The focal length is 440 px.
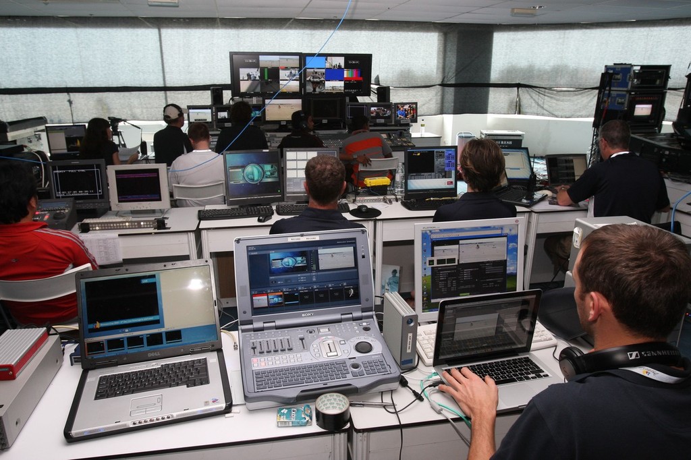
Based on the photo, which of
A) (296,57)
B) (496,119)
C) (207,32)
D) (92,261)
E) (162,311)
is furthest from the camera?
(496,119)

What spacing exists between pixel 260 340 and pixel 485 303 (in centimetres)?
83

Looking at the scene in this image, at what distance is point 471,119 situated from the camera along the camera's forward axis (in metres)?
8.87

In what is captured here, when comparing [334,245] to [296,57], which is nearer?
[334,245]

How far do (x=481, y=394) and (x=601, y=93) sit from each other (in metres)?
5.93

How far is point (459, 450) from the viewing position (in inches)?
59.9

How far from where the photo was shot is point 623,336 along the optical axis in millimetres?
1069

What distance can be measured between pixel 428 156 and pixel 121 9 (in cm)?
521

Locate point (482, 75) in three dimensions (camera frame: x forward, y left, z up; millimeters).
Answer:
(8656, -2699, 3059)

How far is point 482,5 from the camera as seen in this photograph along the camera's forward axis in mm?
5871

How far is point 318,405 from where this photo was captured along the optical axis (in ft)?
4.56

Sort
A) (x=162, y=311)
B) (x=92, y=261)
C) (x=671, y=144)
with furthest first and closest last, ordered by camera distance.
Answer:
(x=671, y=144) > (x=92, y=261) > (x=162, y=311)

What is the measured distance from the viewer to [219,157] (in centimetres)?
386

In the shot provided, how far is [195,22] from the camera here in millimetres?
7449

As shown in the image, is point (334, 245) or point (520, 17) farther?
point (520, 17)

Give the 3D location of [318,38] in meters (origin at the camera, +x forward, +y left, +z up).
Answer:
(7.93, 0.49, 3.46)

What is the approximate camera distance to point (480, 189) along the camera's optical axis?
2418 millimetres

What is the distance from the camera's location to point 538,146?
8844 millimetres

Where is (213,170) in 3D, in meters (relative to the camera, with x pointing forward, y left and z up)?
(3.85, 1.16, 0.52)

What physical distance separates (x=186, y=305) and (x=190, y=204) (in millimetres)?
2465

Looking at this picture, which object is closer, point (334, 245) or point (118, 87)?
point (334, 245)

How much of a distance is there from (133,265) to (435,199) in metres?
2.75

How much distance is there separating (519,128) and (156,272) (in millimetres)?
8723
